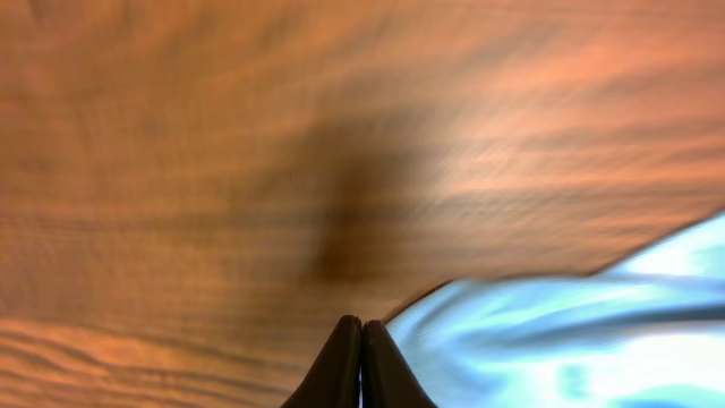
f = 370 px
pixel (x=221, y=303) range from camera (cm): 13
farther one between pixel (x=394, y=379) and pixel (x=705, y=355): pixel (x=705, y=355)
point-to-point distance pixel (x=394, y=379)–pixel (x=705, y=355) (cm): 12
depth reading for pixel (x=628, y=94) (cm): 12
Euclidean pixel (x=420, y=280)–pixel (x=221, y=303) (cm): 7
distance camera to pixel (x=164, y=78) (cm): 13
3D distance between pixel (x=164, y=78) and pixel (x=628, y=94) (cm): 16
